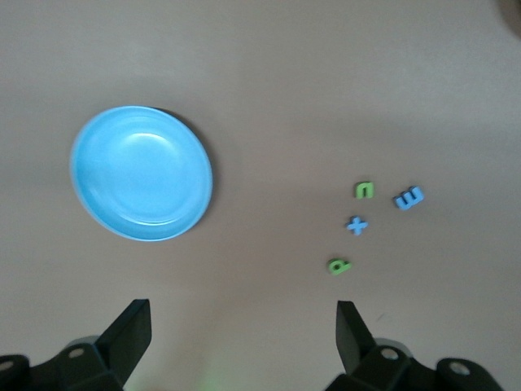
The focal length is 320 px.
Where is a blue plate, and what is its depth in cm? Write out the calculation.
Location: (142, 170)
Edges: (71, 173), (211, 173)
Size in pixels = 211 - 71 = 140 px
Real size: about 20.0 cm
Depth = focal length * real size / size in pixels = 320 * 20.0 / 140 = 45.7 cm
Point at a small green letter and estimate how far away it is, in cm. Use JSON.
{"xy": [364, 189], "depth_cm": 47.3}
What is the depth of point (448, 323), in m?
0.554
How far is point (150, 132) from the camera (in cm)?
44.8
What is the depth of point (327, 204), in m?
0.485
